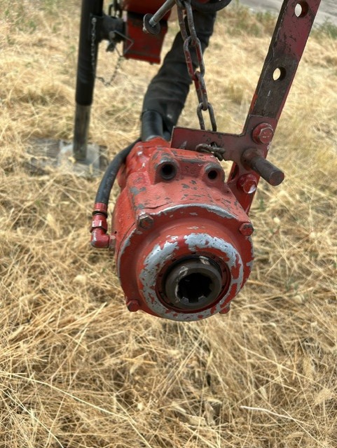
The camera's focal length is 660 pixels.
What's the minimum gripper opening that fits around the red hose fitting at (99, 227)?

about 22 mm

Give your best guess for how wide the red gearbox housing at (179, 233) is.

about 162 mm

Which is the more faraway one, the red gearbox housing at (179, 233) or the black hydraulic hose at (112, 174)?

the black hydraulic hose

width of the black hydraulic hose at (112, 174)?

about 18 mm

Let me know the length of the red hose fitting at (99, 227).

about 59 mm

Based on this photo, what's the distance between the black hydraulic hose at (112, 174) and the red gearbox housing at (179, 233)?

about 212 mm

